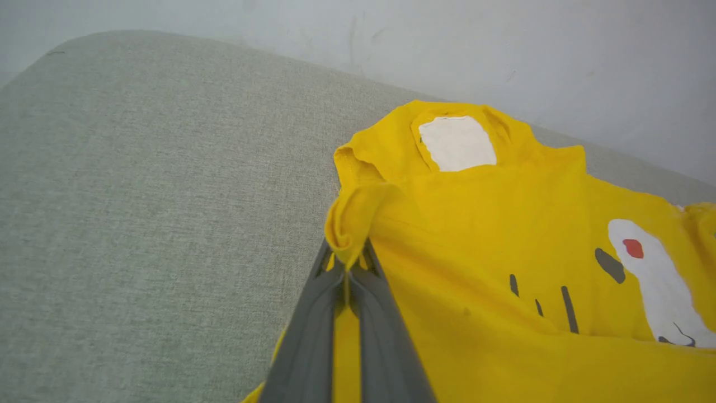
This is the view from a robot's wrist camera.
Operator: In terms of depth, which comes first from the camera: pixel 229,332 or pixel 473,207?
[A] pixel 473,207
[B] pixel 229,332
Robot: B
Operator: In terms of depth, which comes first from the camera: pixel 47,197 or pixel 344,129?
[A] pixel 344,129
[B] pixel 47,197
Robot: B
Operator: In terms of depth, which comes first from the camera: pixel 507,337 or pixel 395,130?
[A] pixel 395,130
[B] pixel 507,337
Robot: B
